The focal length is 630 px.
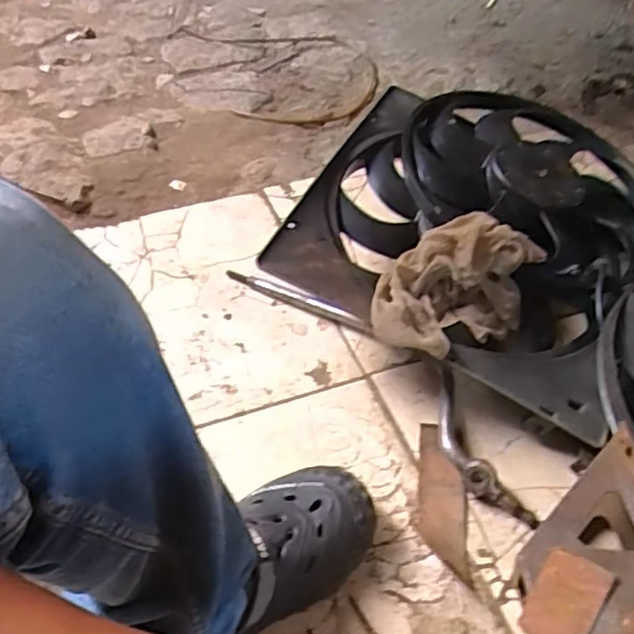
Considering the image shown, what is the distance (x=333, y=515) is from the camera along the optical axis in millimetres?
575

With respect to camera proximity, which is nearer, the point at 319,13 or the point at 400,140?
the point at 400,140

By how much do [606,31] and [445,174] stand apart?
24.44 inches

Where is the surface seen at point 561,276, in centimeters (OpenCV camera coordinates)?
(29.3, -4.8, 75.6)

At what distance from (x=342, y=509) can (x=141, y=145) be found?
2.213 ft

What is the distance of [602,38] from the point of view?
115.3cm

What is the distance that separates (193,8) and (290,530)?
110.0 cm

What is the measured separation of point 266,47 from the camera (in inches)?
47.20

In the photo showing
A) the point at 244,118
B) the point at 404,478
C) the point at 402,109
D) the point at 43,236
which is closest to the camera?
the point at 43,236

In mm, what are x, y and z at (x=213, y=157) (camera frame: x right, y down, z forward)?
(-166, -256, 1012)

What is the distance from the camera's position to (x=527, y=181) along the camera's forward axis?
78.6 centimetres

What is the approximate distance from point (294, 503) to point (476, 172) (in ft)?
1.547

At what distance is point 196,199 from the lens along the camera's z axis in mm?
948

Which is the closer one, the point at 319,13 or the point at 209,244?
the point at 209,244

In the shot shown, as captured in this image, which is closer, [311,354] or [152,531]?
[152,531]

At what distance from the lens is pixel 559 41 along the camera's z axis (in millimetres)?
1168

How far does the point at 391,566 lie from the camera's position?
0.602m

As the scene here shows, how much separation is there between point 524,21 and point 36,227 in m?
1.210

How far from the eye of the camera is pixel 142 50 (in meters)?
1.190

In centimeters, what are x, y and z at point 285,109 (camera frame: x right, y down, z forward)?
(-5.6, -36.5, 111.2)

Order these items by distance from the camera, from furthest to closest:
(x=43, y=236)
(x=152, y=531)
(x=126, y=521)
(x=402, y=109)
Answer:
(x=402, y=109), (x=152, y=531), (x=126, y=521), (x=43, y=236)

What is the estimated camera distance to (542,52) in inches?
45.17

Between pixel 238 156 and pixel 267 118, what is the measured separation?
0.380 feet
